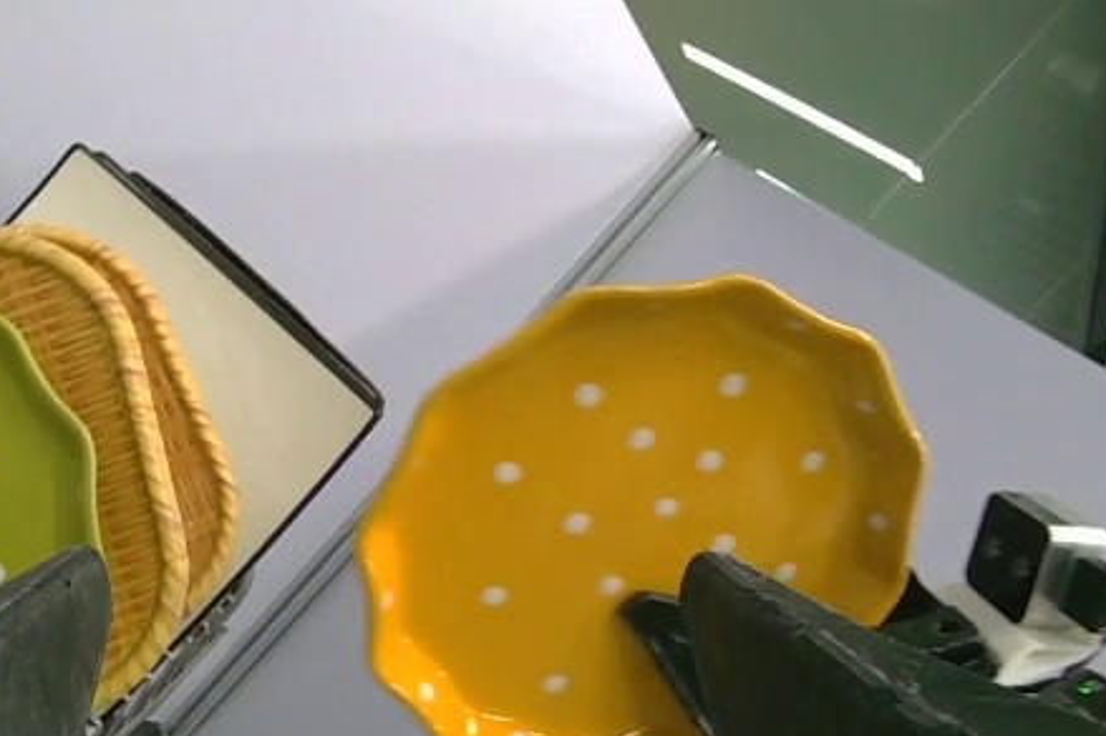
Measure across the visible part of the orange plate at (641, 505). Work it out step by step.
Real span ≈ 19.6 cm
Edge pixels: (415, 714), (857, 331)
Span in pixels = √((857 − 415)² + (714 − 331)²) = 585 px
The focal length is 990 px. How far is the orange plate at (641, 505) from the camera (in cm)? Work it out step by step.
Depth = focal length × real span ÷ span in pixels = 990 × 19.6 ÷ 585 = 33.2 cm
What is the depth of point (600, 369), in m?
0.321
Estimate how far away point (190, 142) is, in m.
0.750
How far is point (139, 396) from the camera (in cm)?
39.4
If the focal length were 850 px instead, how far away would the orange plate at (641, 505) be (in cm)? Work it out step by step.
Depth = focal length × real span ÷ span in pixels = 850 × 19.6 ÷ 585 = 28.5 cm
